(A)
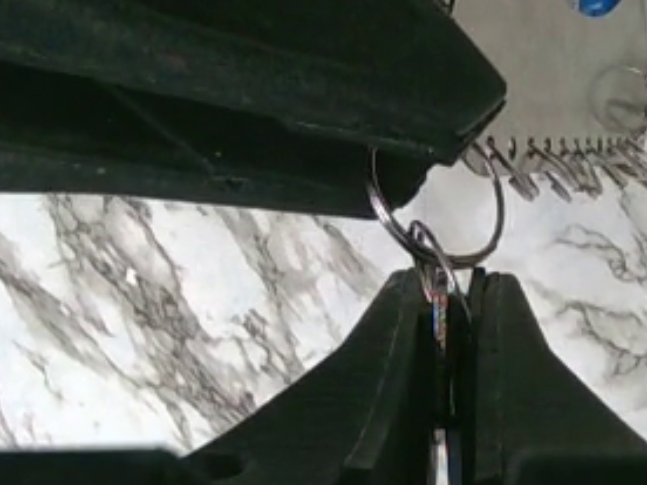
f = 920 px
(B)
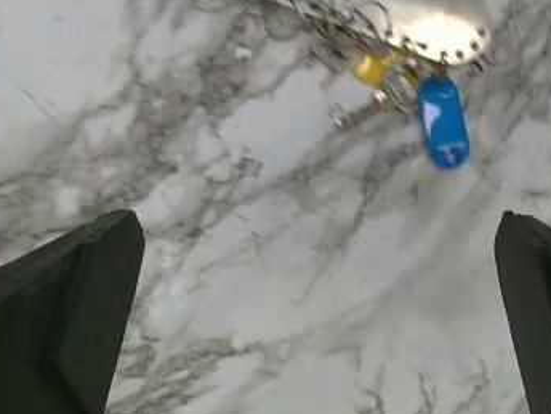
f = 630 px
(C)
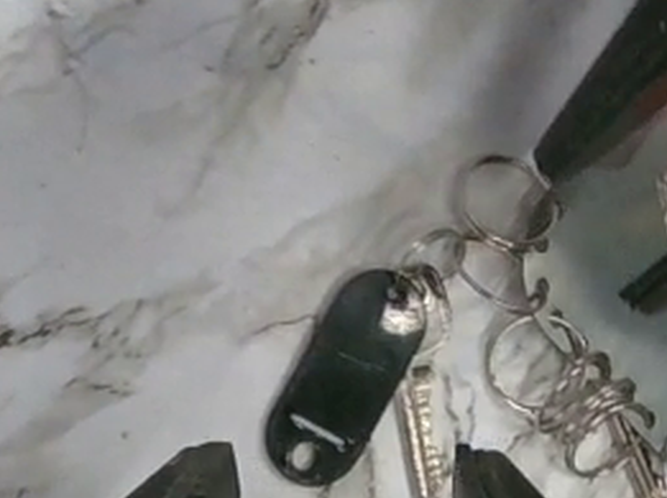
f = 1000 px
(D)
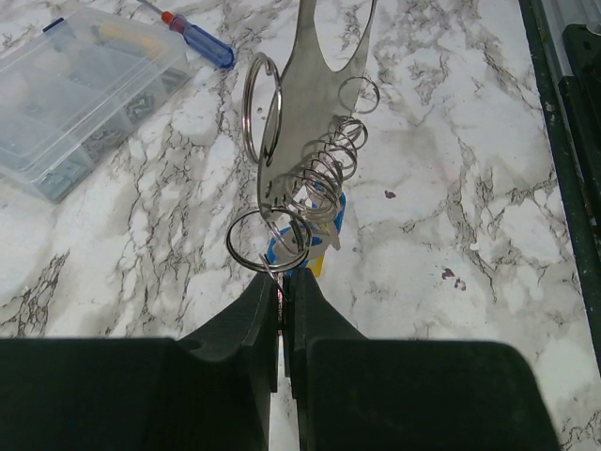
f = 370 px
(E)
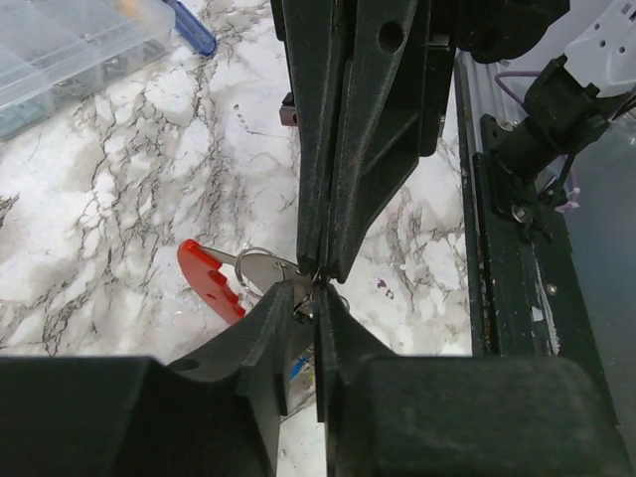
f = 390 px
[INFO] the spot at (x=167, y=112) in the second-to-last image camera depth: 364 mm
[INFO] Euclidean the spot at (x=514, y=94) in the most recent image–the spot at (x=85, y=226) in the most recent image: 659 mm
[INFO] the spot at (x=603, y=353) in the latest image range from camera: 399 mm
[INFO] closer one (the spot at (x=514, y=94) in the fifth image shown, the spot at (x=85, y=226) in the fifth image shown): the spot at (x=85, y=226) in the fifth image shown
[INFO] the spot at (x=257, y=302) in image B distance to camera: 320 mm
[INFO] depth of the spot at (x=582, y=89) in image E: 388 mm
